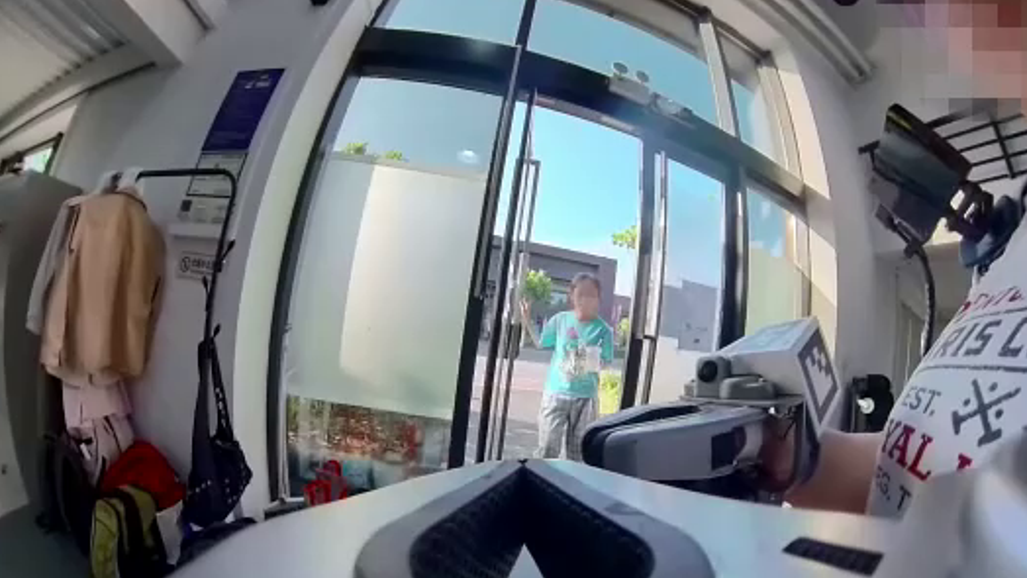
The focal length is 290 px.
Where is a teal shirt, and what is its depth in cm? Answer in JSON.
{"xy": [569, 377], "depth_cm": 149.5}
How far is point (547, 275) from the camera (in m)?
1.49
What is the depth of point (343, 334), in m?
1.34
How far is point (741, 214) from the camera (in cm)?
166.2
